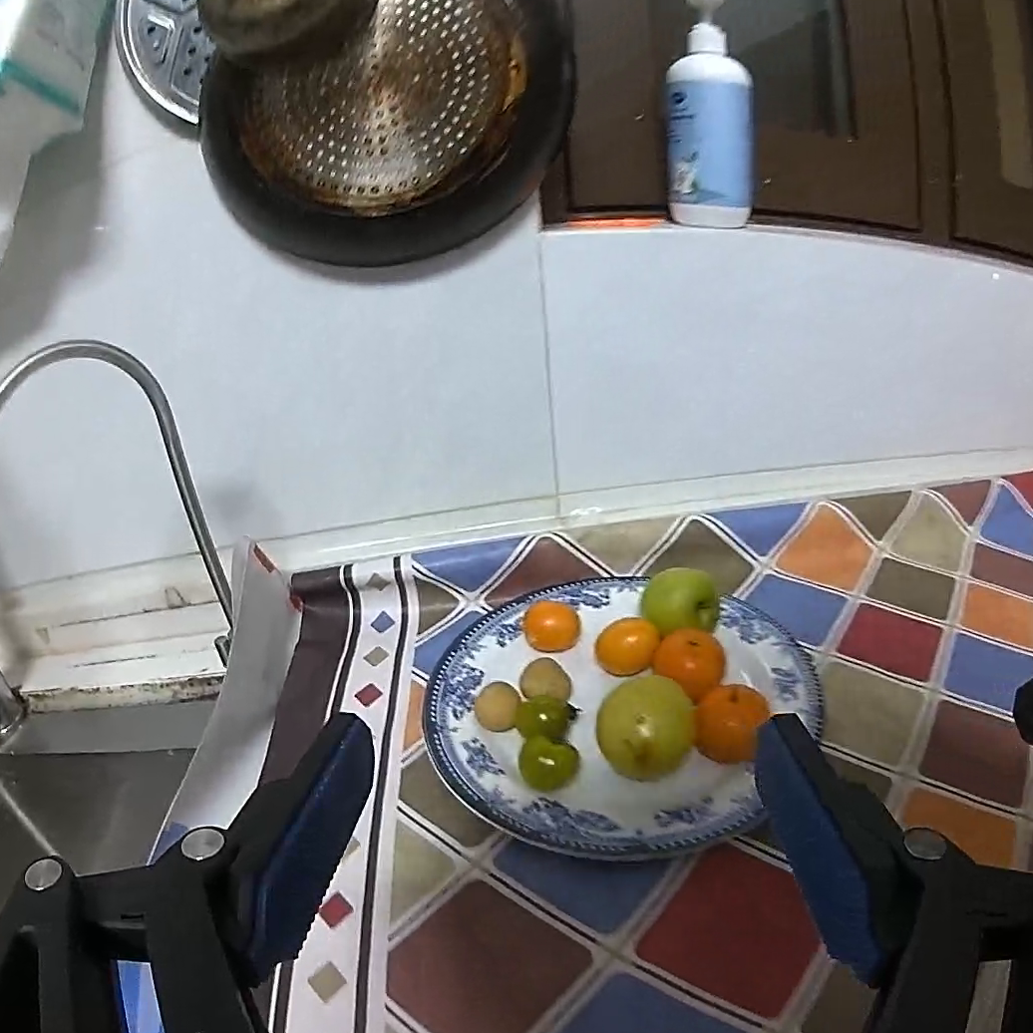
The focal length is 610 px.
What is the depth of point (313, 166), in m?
0.27
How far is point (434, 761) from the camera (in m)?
0.29
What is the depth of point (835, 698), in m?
0.33
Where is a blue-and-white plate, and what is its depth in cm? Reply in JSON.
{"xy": [606, 817], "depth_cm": 26.2}
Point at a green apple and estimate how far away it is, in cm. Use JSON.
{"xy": [645, 722], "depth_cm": 26.8}
